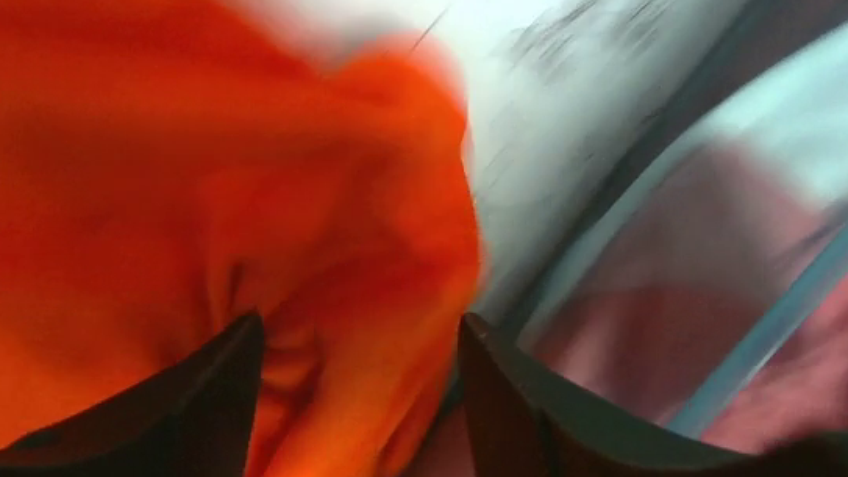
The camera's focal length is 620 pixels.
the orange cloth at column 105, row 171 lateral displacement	4.8cm to the left
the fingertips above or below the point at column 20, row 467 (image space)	above
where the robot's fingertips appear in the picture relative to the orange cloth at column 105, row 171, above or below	below
